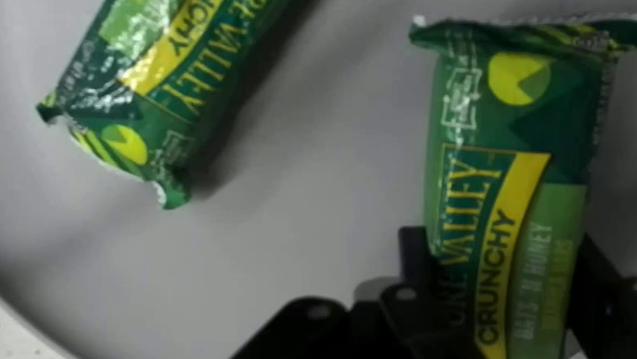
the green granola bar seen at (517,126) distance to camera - 0.13 m
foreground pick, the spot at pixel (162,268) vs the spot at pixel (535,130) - the spot at pixel (535,130)
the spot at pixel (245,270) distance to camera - 0.21 m
